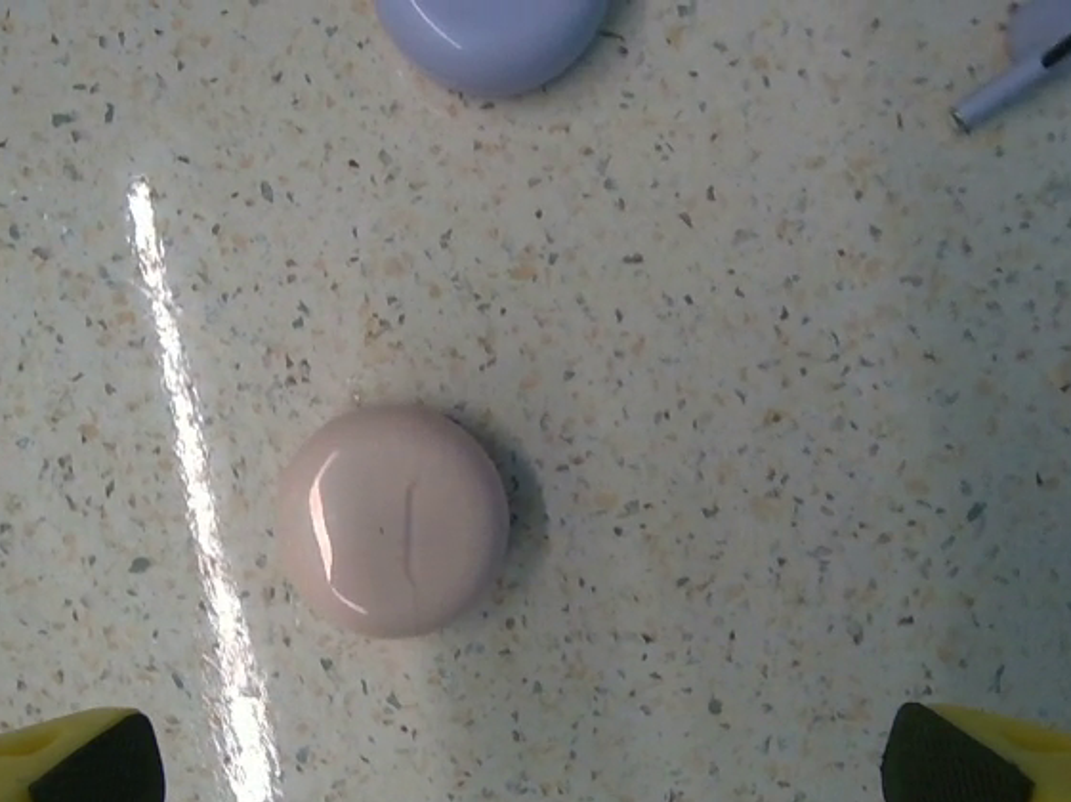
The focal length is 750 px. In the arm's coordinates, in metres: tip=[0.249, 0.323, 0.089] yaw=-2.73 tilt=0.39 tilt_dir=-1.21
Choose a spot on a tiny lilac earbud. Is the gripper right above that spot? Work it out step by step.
Tiny lilac earbud: at (1052, 33)
Where the gripper would land: (512, 593)
Offset right in the image ≈ 0.111 m
Offset up in the image ≈ 0.117 m
Image right, in the arm's axes = (cos(yaw), sin(yaw)) = (cos(-2.73), sin(-2.73)) = (-0.916, -0.400)
Image up, in the arm's axes = (-sin(yaw), cos(yaw)) = (0.400, -0.916)
Move = offset right * image right + offset up * image up = 0.111 * (-0.916, -0.400) + 0.117 * (0.400, -0.916) = (-0.055, -0.152) m
Goal = tip + move = (0.249, 0.323) + (-0.055, -0.152) = (0.194, 0.171) m
Distance to move = sqrt((-0.055)^2 + (-0.152)^2) = 0.162 m
Lined up (within 0.02 m)? 0.162 >= 0.02, so no
